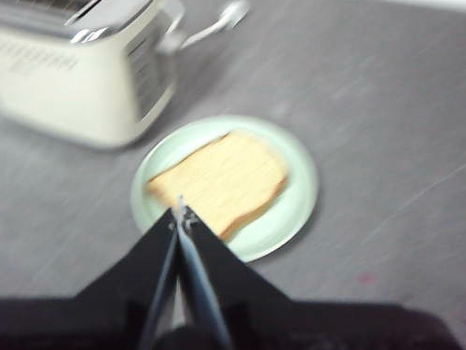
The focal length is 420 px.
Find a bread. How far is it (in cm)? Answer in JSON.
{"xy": [221, 180], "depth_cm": 48.1}
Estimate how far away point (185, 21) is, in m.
0.772
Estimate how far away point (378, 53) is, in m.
0.652
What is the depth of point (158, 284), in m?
0.088
